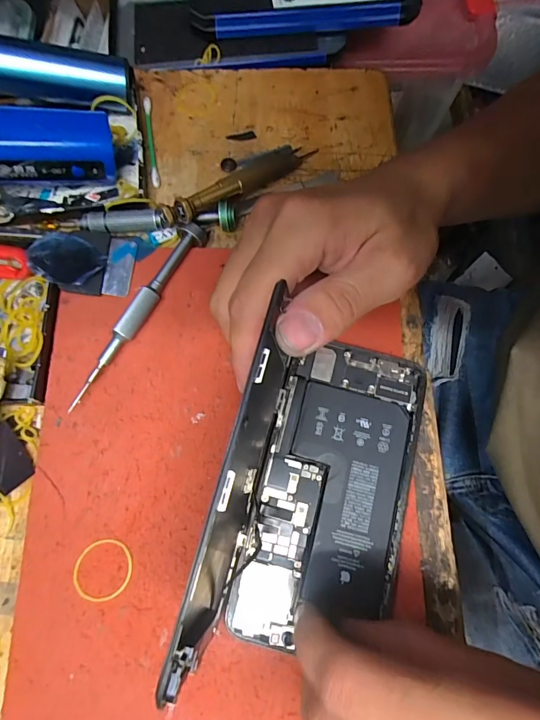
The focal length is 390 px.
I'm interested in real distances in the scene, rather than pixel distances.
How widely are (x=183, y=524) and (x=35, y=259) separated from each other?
6.75 inches

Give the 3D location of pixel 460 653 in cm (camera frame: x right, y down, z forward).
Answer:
(7.8, 12.0, 16.1)

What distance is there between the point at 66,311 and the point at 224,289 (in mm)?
108

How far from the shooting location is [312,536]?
0.662 ft

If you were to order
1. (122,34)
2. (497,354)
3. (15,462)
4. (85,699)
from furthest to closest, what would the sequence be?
(497,354) > (122,34) > (15,462) > (85,699)

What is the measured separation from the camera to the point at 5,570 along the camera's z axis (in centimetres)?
20.3

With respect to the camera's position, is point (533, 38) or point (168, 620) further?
point (533, 38)

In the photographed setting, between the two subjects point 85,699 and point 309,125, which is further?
point 309,125

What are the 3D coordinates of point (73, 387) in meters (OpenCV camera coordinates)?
(-0.111, 0.016, 0.223)

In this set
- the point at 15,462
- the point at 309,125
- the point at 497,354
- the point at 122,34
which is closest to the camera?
the point at 15,462

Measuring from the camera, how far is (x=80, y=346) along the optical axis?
0.230m

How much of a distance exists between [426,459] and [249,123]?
0.816 ft

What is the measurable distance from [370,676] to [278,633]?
0.242 ft

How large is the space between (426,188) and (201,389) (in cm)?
15.9

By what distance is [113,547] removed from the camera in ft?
0.666

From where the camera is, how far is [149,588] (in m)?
0.199

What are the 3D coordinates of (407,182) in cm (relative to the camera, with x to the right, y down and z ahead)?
(6.9, -9.0, 20.0)

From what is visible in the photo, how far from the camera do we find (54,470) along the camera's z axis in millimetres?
211

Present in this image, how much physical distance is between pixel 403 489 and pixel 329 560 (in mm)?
53

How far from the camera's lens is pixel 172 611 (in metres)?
0.197

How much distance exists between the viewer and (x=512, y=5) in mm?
411

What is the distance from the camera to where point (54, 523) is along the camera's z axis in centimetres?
20.4

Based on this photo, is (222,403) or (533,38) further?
(533,38)
